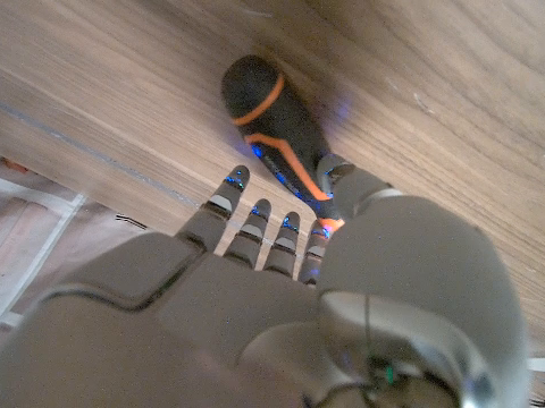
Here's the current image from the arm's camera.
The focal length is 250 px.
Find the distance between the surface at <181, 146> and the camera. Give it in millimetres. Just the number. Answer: 245
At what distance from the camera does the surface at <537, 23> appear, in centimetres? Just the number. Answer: 9.0
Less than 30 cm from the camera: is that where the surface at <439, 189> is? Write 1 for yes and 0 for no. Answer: 1
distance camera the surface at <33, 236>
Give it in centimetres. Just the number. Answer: 47.3
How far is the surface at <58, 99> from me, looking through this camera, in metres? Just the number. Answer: 0.257
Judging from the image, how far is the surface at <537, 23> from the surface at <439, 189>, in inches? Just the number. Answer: 3.8
